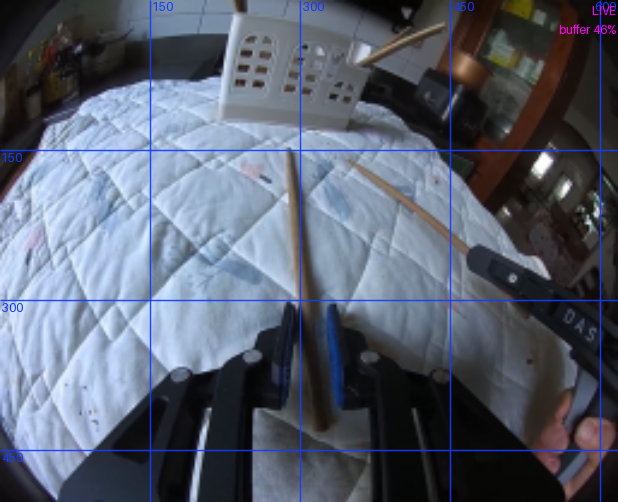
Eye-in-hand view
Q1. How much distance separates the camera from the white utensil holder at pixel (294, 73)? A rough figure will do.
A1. Around 229 mm

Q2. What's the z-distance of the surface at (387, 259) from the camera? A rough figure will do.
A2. Around 176 mm

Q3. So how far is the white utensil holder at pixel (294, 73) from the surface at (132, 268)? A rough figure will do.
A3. Around 266 mm

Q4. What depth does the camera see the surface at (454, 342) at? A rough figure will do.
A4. Around 144 mm

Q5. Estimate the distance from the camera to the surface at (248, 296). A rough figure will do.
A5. Around 125 mm

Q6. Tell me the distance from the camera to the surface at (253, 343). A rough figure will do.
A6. Around 109 mm

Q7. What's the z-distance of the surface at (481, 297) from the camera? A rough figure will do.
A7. Around 184 mm

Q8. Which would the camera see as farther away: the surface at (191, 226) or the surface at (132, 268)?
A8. The surface at (191, 226)

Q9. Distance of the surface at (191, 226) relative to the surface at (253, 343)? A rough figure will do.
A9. Around 87 mm

